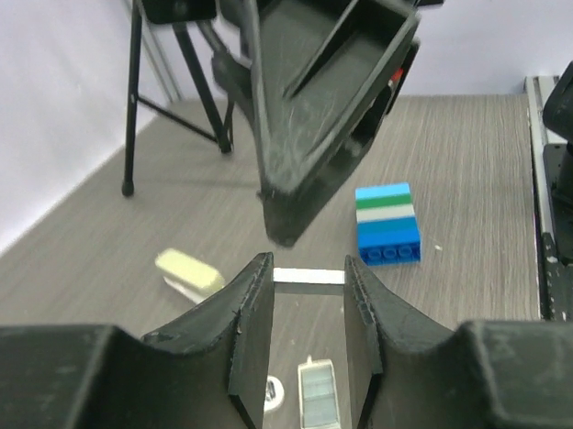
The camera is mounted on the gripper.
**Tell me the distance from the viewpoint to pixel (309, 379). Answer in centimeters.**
Its depth is about 34.1 centimeters.

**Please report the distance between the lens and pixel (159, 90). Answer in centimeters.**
That's 90.3 centimeters.

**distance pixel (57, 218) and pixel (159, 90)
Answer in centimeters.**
The distance is about 38.3 centimeters.

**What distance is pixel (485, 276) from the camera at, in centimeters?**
Close to 38.5 centimeters.

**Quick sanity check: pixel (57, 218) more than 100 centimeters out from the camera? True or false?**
False.

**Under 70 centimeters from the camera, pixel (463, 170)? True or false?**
True.

